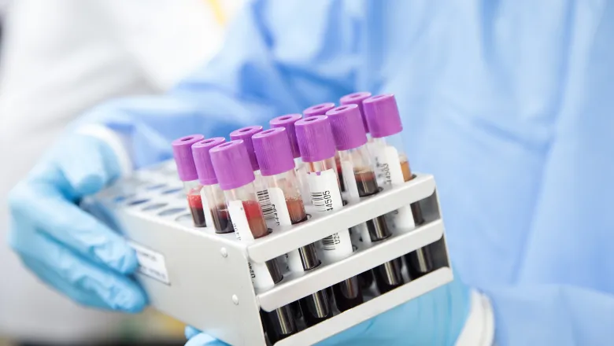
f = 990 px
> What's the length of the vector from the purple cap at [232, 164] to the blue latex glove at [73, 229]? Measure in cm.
16.4
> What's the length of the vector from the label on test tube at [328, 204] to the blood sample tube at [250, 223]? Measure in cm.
3.4
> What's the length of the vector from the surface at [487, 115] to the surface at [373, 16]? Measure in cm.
9.6
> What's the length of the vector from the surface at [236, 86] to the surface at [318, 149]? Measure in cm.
23.1
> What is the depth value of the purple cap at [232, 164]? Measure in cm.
40.1
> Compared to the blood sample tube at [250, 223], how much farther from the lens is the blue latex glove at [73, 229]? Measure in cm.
12.6
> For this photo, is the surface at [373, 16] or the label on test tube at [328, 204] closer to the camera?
label on test tube at [328, 204]
